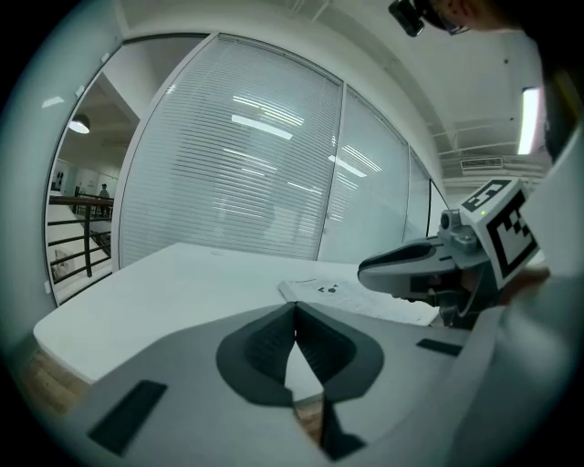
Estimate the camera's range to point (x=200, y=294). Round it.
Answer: approximately 9 inches
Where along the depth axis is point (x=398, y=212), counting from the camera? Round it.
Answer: approximately 45 inches
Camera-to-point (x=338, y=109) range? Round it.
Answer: approximately 31 inches
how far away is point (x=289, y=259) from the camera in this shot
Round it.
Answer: approximately 28 inches
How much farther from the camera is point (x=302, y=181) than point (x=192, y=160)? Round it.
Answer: approximately 9 inches
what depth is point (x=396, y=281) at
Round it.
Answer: approximately 5 inches
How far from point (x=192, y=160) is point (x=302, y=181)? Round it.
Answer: approximately 22 inches
